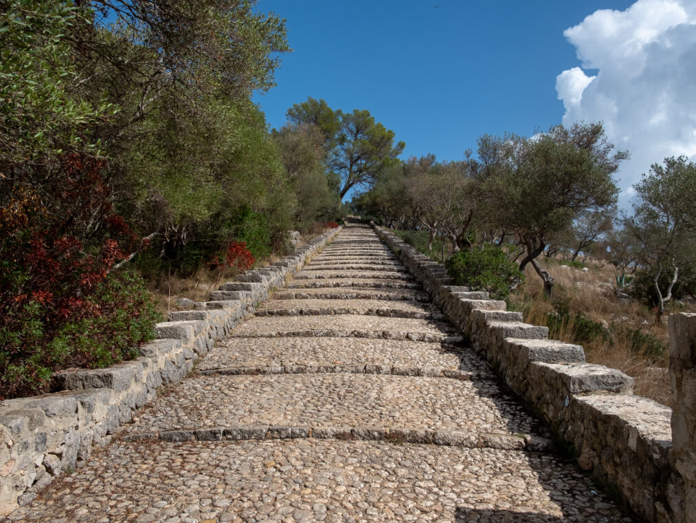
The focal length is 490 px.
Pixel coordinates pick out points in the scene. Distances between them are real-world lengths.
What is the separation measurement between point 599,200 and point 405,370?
10700 mm

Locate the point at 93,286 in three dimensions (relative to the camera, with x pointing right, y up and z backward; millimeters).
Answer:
(-2585, -255, -4893)

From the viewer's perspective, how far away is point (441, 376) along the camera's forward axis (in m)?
6.41

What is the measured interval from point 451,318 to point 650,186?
916cm

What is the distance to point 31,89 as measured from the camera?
3.65 meters

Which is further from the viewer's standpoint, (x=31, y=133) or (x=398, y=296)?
(x=398, y=296)

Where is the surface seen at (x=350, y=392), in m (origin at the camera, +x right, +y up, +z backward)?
(0.02, -1.51, -5.62)

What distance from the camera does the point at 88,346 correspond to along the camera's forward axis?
4549mm

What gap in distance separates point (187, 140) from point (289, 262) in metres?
7.59

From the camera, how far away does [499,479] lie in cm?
379

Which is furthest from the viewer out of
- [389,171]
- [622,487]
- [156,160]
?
[389,171]

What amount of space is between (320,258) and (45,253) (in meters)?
15.6

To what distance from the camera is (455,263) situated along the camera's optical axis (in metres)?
11.9

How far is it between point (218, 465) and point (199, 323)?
347 cm

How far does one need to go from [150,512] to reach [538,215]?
13.9 meters

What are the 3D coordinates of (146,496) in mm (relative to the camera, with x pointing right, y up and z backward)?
(-1414, -1642, -3378)

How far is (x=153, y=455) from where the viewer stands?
4033 mm

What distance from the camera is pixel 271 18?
7.92 metres

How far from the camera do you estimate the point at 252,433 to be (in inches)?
173

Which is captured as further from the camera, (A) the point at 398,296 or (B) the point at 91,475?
(A) the point at 398,296

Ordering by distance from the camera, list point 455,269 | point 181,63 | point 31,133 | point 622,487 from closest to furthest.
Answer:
point 622,487
point 31,133
point 181,63
point 455,269

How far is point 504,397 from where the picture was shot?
5.64m

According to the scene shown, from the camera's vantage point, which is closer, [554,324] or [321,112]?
[554,324]
